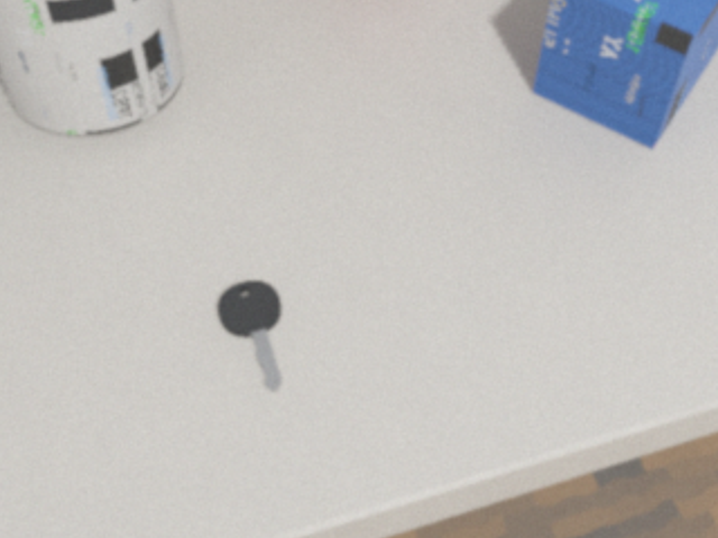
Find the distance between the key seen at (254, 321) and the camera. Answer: 371 mm from the camera.
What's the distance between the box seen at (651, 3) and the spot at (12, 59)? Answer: Just about 267 mm.
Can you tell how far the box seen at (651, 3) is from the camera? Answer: It's about 384 mm away.
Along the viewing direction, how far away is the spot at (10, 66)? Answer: It's 401 mm away.
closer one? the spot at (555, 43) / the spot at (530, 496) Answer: I'd say the spot at (555, 43).
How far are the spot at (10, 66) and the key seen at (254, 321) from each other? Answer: approx 149 mm
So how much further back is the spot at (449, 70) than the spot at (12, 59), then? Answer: Looks like 64 mm.
